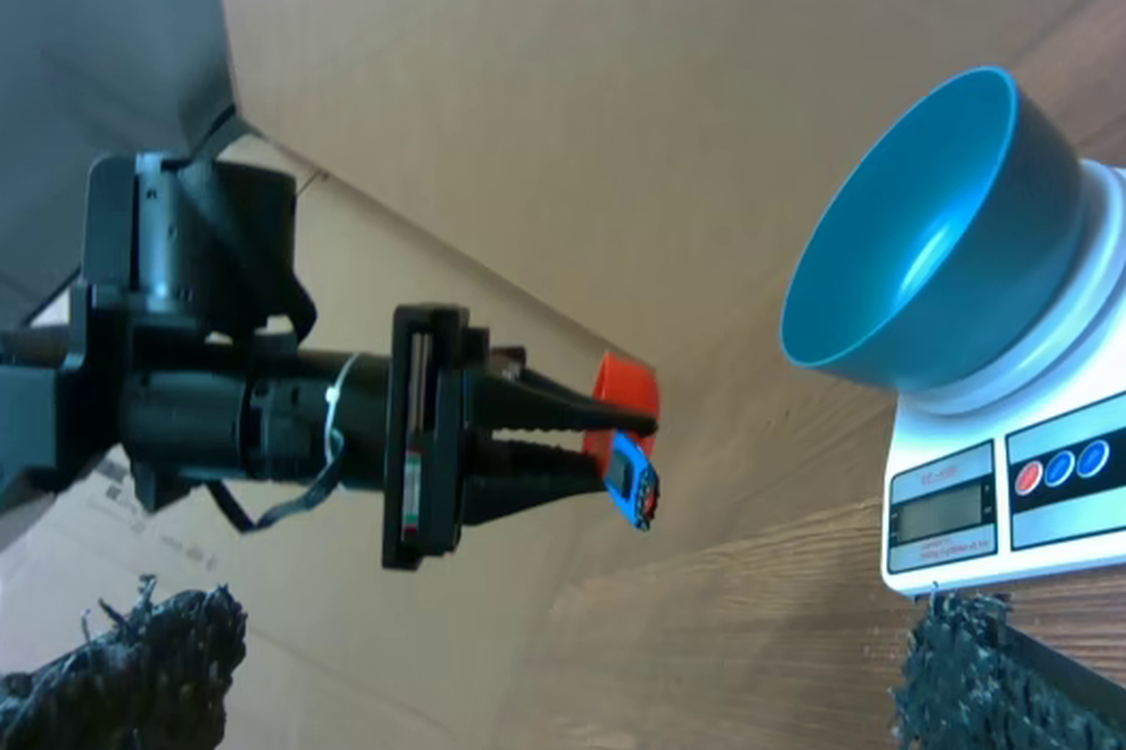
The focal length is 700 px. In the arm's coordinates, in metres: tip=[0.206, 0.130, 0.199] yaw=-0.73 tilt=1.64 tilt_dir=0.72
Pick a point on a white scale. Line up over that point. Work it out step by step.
White scale: at (1050, 462)
Where the gripper would land: below the image
Error right in the image: about 0.049 m
Error up in the image: about 0.189 m
Image right, in the arm's axes = (cos(yaw), sin(yaw)) = (cos(-0.73), sin(-0.73)) = (0.745, -0.667)
Image up, in the arm's axes = (-sin(yaw), cos(yaw)) = (0.667, 0.745)
Move = error right * image right + error up * image up = 0.049 * (0.745, -0.667) + 0.189 * (0.667, 0.745) = (0.163, 0.108) m
Target = tip + move = (0.206, 0.130) + (0.163, 0.108) = (0.369, 0.238) m
Length of the move = sqrt(0.163^2 + 0.108^2) = 0.196 m
Already lined up (within 0.02 m)? 0.196 >= 0.02, so no
